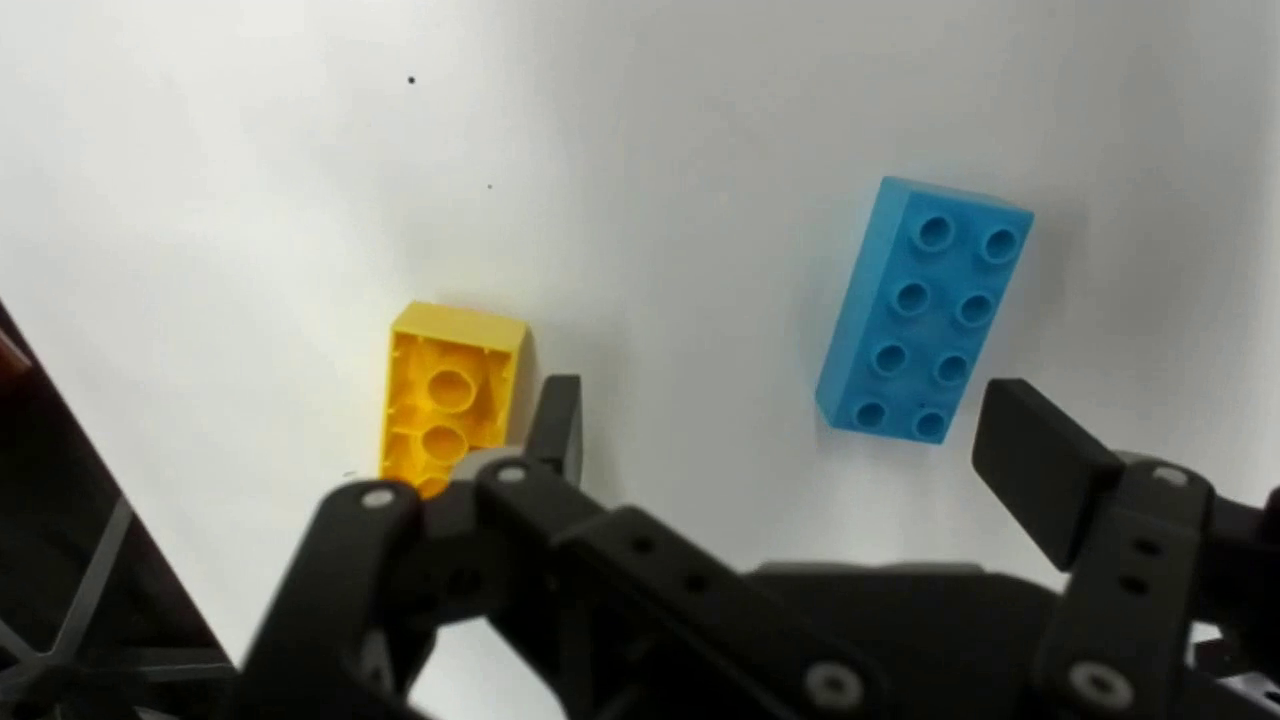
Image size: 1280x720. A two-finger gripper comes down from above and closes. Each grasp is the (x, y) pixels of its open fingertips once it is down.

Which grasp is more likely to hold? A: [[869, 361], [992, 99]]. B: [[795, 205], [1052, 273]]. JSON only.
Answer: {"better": "B", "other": "finger_hits_object"}

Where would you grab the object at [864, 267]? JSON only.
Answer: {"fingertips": [[755, 278], [1045, 325]]}

